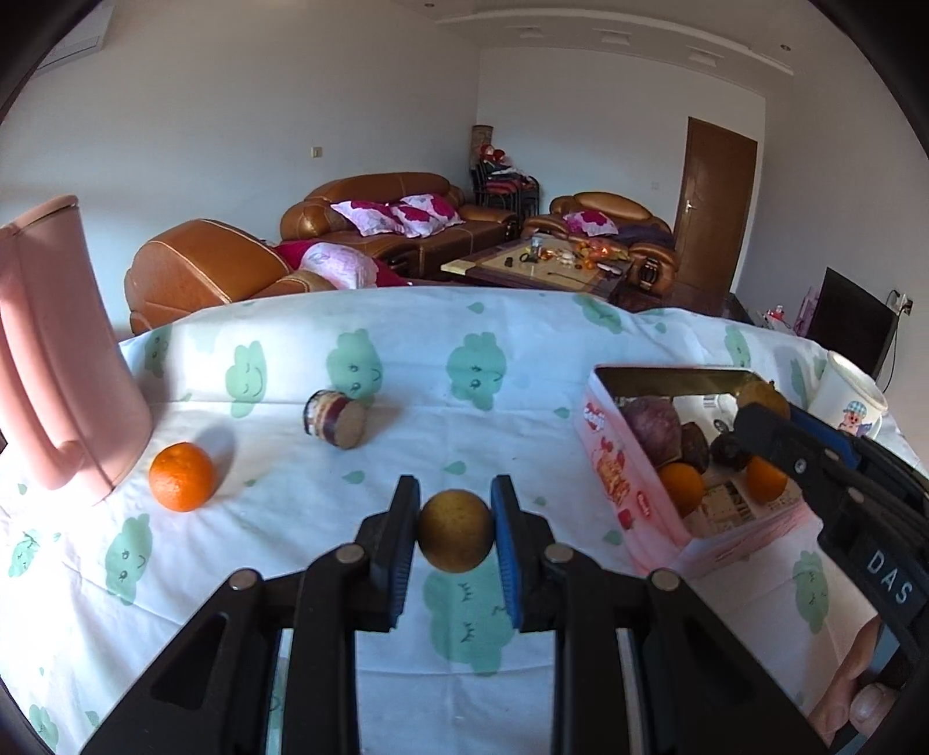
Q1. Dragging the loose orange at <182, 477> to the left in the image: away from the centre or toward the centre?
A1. away from the centre

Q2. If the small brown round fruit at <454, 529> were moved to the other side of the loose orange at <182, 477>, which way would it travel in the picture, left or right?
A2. left

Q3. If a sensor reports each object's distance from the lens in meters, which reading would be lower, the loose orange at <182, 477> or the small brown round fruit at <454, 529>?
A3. the small brown round fruit

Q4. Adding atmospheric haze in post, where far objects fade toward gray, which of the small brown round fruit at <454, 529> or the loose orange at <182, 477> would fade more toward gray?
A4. the loose orange

